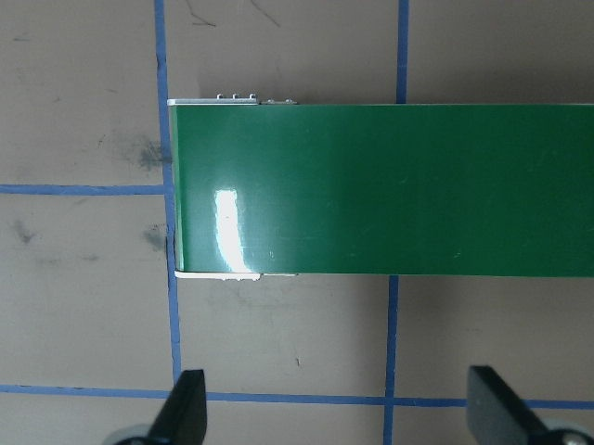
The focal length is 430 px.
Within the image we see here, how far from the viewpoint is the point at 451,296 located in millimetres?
461

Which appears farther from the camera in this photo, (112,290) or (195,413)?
(112,290)

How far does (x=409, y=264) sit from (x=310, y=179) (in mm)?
118

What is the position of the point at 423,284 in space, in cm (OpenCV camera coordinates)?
(13.1, 6.7, 46.0)

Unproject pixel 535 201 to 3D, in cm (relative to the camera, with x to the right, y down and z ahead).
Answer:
(20.6, -1.8, 37.5)

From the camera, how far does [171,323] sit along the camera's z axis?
482 millimetres

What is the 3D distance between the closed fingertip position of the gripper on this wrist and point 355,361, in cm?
33.5

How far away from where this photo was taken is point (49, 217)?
0.47 metres

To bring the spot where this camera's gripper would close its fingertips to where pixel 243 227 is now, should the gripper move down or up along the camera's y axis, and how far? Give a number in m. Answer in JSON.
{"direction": "up", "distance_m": 0.053}

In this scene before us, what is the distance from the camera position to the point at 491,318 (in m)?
0.46

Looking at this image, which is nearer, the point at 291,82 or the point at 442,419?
the point at 291,82

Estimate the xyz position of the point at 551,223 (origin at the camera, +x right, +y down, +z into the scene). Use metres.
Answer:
(0.220, 0.002, 0.377)

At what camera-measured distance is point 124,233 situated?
0.47 m

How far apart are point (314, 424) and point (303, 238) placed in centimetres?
24.1

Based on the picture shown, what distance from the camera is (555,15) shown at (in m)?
0.41

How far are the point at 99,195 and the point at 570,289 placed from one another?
0.51 meters

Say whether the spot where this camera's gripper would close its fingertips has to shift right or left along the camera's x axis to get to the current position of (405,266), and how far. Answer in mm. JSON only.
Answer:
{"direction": "right", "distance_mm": 82}

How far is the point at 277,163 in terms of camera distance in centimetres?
38.1

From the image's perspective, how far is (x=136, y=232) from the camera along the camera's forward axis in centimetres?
46.8

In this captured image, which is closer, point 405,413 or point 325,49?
point 325,49

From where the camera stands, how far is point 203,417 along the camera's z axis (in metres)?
0.14

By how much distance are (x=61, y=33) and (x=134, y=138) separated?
0.417 ft

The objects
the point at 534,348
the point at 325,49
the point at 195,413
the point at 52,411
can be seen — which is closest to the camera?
the point at 195,413

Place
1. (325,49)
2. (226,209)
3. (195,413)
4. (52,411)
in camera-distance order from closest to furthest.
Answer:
1. (195,413)
2. (226,209)
3. (325,49)
4. (52,411)

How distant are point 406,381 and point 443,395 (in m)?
0.04

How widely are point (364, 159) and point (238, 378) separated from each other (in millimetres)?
288

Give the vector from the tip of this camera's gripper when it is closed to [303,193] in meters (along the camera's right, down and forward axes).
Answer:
(-0.009, -0.084, 0.223)
